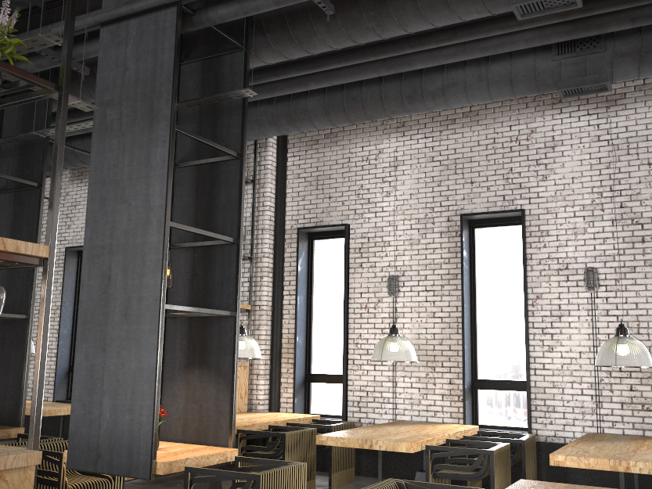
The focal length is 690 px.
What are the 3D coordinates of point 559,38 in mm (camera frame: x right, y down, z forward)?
(2180, -1924, 6500)

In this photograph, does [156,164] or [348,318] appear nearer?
[156,164]

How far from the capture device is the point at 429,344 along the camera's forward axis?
889 centimetres

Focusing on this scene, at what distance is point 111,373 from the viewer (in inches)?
203

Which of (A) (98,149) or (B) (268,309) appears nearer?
(A) (98,149)

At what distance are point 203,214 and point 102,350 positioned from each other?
1.58 meters

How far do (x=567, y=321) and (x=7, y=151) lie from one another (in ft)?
21.9

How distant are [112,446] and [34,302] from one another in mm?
2683

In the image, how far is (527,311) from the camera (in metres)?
8.30

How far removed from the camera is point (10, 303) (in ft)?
24.0

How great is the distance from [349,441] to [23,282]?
12.4 ft

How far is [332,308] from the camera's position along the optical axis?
997 cm

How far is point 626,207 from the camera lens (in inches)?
316

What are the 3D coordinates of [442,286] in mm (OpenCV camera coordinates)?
(1493, 541, 8915)

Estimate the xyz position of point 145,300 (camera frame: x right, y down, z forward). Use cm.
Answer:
(-134, 41, 512)

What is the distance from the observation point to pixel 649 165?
26.1 feet

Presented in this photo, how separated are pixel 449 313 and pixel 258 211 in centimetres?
316

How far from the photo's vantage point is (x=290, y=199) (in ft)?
33.5

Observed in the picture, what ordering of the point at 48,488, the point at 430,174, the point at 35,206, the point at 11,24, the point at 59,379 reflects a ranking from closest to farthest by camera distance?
1. the point at 11,24
2. the point at 48,488
3. the point at 35,206
4. the point at 430,174
5. the point at 59,379

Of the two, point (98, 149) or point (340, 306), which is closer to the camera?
point (98, 149)

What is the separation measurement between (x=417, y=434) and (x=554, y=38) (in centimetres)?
407

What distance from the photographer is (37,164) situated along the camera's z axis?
7459 mm

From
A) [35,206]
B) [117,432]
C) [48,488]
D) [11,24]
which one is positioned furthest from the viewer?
[35,206]
